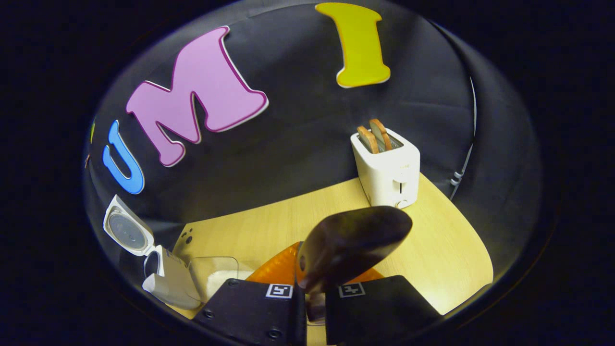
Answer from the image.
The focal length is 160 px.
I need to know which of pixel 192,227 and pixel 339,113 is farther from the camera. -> Pixel 192,227.
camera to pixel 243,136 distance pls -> 32.6 centimeters.
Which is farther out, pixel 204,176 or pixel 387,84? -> Pixel 204,176.
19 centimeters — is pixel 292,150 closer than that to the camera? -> No.
